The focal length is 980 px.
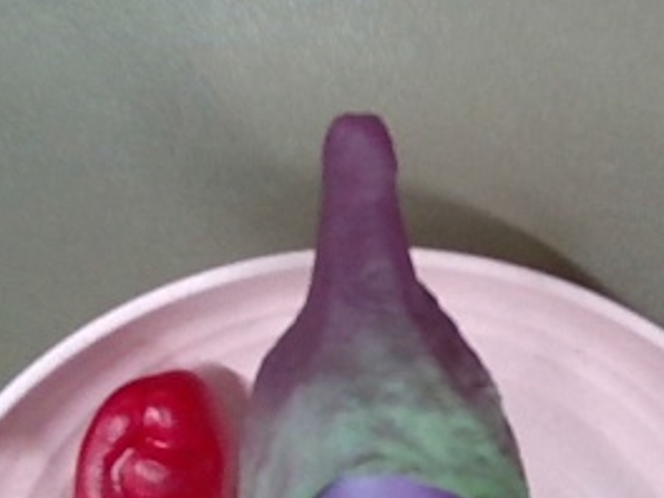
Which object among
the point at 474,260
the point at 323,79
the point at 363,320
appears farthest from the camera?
the point at 323,79

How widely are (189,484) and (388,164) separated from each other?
81 mm

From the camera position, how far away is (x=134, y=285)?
0.213 meters

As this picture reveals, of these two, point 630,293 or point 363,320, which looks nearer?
point 363,320

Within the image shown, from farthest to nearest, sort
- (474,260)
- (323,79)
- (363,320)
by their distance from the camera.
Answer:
(323,79) → (474,260) → (363,320)

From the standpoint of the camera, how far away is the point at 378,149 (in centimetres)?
14.3

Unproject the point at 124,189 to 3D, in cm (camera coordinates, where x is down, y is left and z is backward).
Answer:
(-1.2, 4.2, -20.9)

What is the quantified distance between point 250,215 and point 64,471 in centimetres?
6.4

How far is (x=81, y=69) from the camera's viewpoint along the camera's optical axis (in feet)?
0.676

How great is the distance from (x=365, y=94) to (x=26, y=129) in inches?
2.71

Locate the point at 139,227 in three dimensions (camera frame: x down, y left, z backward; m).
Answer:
(-0.004, 0.039, -0.210)

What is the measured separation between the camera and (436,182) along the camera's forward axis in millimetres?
202

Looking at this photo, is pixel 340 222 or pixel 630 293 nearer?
pixel 340 222

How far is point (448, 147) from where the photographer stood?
20.1 centimetres

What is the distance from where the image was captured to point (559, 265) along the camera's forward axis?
203 millimetres

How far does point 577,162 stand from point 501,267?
0.113ft

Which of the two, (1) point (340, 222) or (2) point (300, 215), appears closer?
(1) point (340, 222)

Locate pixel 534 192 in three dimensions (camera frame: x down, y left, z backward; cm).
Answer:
(-1.2, -4.2, -20.1)

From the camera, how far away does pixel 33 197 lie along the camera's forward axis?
0.211 meters

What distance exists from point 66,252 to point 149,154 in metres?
0.027

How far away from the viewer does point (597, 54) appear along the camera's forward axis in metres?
0.195

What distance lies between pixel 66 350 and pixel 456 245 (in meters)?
0.080

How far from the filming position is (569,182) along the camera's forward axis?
0.199 m
